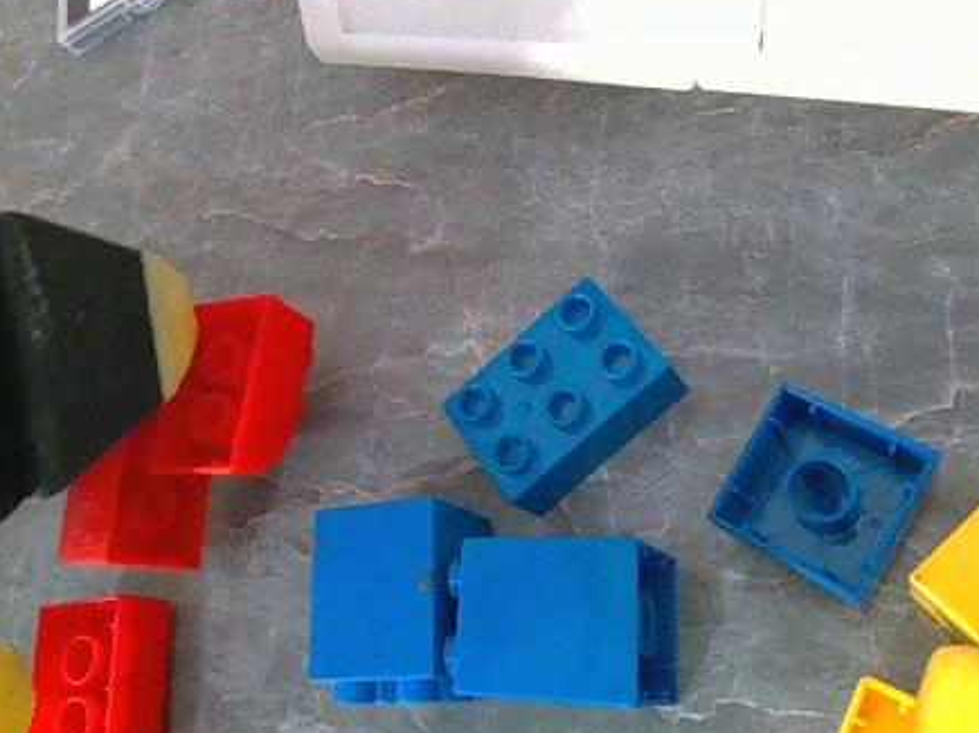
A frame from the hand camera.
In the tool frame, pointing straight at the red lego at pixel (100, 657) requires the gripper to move down.
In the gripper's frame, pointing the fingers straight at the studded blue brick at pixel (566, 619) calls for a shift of 1.8 cm to the right and 4.9 cm down.
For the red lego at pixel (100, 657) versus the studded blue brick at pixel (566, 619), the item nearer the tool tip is the studded blue brick.
